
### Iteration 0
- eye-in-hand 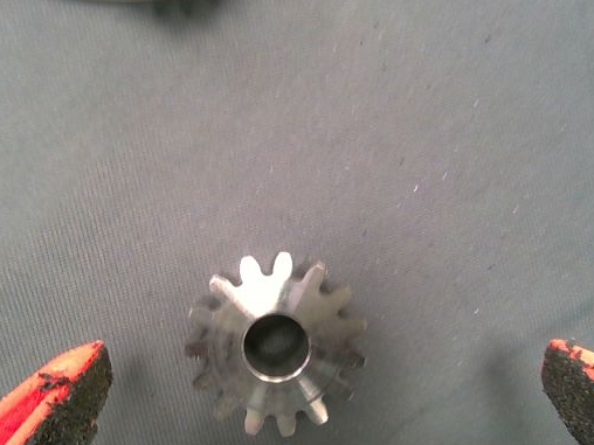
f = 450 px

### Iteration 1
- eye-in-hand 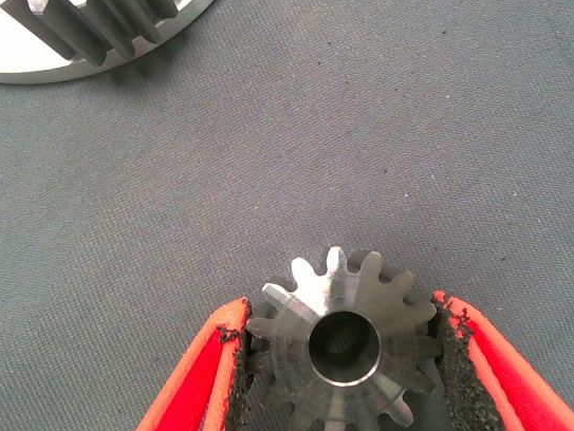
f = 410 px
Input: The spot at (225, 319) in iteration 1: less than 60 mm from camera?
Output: No.

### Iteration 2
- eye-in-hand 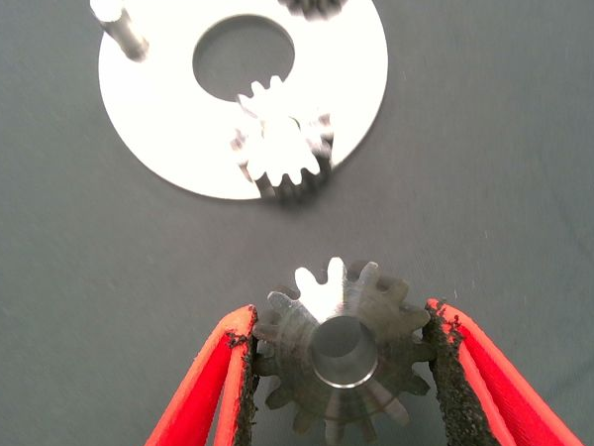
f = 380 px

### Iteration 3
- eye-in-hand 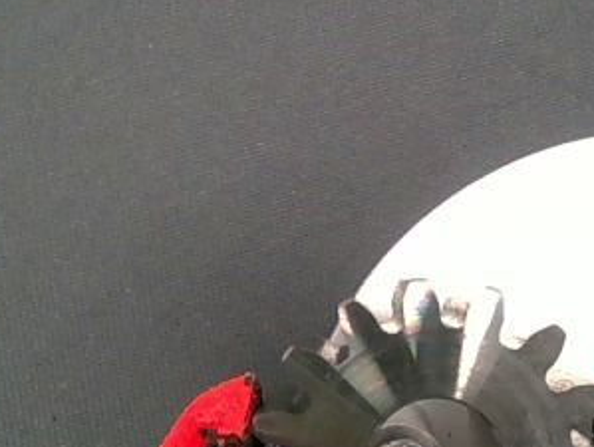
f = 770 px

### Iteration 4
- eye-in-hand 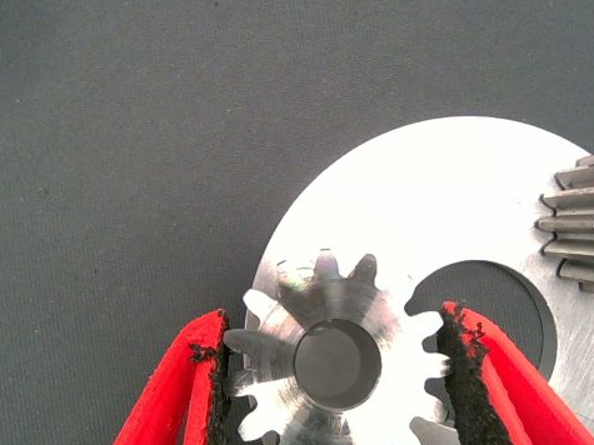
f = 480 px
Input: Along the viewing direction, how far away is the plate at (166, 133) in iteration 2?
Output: 183 mm or so.
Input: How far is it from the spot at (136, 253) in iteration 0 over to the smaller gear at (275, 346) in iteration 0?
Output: Approximately 44 mm.
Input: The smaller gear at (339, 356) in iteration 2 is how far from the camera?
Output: Its depth is about 88 mm.
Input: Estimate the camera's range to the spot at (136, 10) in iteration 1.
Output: Looks like 89 mm.
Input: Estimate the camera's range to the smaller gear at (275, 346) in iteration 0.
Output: 111 mm.
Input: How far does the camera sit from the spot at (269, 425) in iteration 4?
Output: 84 mm from the camera.
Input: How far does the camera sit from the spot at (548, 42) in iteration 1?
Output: Maybe 108 mm.
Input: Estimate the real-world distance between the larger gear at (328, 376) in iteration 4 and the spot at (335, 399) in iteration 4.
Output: That's roughly 4 mm.
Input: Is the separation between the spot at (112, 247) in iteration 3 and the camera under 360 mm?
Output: Yes.
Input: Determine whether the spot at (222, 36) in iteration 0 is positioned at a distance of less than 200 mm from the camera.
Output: Yes.
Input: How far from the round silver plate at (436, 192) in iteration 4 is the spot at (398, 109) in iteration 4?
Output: Looks like 30 mm.
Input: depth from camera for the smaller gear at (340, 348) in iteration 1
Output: I'd estimate 89 mm.
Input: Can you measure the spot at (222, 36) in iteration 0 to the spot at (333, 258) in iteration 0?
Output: It's about 67 mm.
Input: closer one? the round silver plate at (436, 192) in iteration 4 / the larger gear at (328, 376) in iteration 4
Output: The larger gear is in front.
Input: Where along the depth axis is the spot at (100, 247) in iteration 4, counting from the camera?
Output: 148 mm from the camera.
